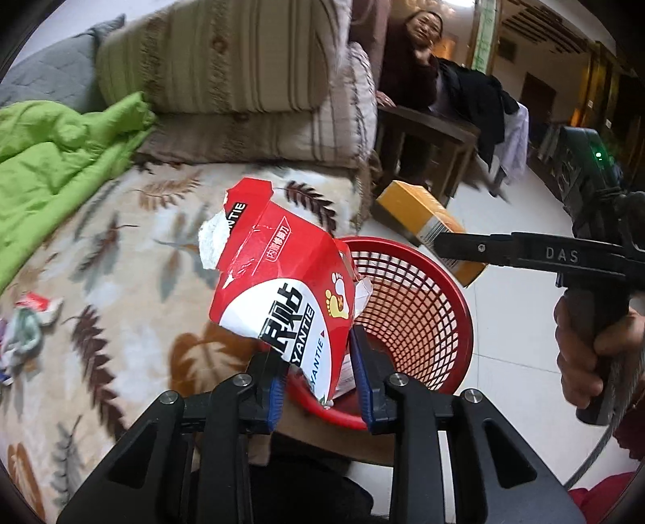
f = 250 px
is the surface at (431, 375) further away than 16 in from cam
No.
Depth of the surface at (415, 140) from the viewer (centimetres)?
I'd estimate 107.2 cm.
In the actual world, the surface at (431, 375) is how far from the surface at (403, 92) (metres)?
Close to 1.206 m.
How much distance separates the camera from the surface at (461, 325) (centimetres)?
Close to 22.1 cm.
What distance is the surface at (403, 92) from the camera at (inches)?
36.0 in.
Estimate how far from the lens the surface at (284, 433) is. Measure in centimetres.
28.3 cm from the camera.
